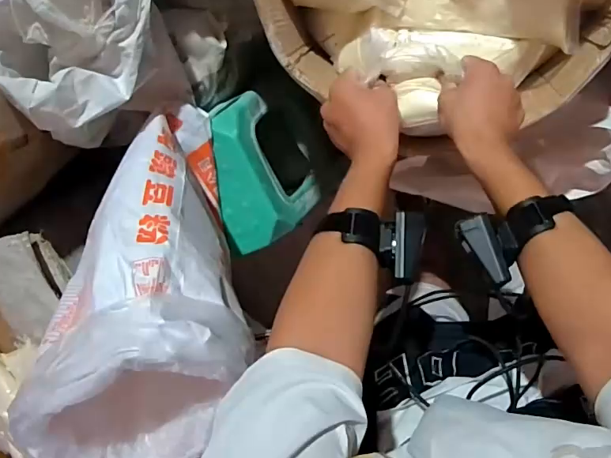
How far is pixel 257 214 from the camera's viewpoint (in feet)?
3.153

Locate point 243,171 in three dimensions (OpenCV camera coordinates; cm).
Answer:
(-12.1, -10.6, 92.8)

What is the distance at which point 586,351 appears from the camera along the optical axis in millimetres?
337

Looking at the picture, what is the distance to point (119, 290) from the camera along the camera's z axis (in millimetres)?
588

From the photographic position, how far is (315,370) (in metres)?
0.370

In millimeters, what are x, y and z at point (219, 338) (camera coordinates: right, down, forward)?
(-107, 128, 565)

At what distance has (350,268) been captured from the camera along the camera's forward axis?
0.427 meters

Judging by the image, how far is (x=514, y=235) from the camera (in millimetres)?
411

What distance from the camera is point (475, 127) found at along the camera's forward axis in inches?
17.57

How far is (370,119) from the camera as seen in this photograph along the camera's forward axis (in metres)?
0.489

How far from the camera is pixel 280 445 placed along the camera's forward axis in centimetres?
31.5

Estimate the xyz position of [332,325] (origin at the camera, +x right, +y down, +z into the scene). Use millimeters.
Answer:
(19, 78, 392)
